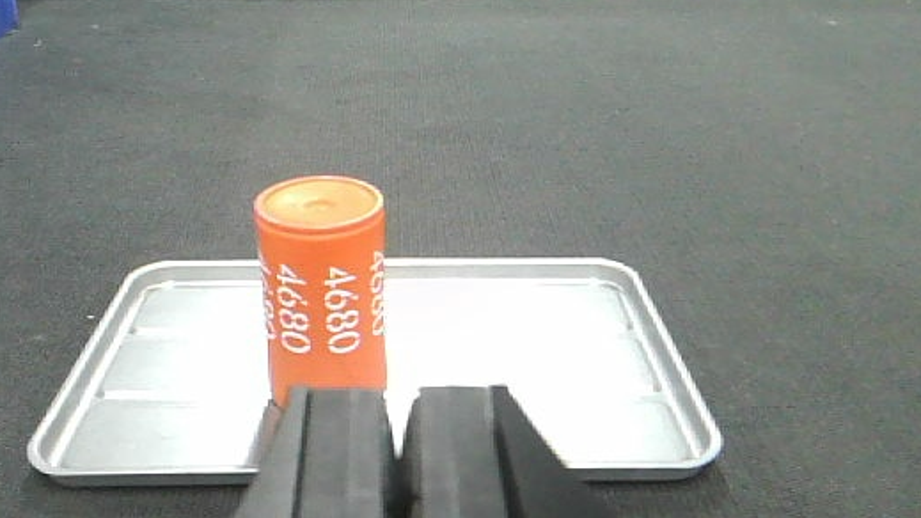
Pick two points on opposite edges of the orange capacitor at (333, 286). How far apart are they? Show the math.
Actual size ≈ 4.2 cm
Edges: (265, 293), (384, 282)
Apparent size = sqrt((384 - 265)^2 + (293 - 282)^2) = 120 px
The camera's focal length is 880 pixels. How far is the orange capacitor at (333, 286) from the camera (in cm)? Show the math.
Depth = focal length * actual size / apparent size = 880 * 4.2 / 120 = 30.8 cm
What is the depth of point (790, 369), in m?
0.351
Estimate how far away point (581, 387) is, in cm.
33.9
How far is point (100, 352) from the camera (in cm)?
35.7
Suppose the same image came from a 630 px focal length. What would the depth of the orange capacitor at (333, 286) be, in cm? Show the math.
Depth = focal length * actual size / apparent size = 630 * 4.2 / 120 = 22.1 cm
